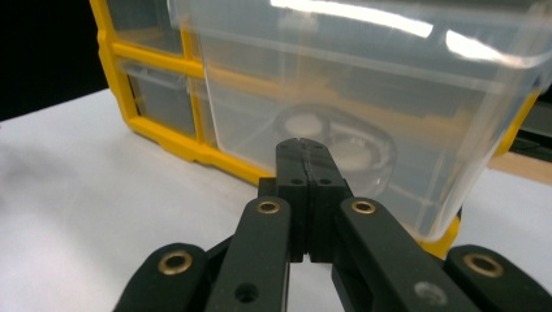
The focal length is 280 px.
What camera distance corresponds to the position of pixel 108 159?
33.9 centimetres

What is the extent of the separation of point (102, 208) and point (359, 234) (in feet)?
0.929

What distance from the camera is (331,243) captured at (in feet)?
0.280

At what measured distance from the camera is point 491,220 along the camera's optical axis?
0.272 m

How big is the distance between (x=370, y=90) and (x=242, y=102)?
0.094m

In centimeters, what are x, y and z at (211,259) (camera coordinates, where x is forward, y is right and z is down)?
(6.8, -1.5, 2.5)

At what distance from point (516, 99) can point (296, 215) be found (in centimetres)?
11.0

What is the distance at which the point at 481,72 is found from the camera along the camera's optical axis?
0.120m

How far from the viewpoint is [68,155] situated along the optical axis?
0.343 metres

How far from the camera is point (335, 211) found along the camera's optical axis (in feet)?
0.276

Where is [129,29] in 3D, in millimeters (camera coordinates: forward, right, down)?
(298, -154, -134)

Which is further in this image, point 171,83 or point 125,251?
point 171,83

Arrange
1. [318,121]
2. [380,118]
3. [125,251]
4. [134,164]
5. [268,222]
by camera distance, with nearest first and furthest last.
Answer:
[268,222] → [380,118] → [318,121] → [125,251] → [134,164]

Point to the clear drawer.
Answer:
[391,98]

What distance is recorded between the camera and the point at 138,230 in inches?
9.94

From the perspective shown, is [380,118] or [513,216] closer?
[380,118]

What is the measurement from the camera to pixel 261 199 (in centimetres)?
7.8

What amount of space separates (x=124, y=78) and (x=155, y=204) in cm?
17.0
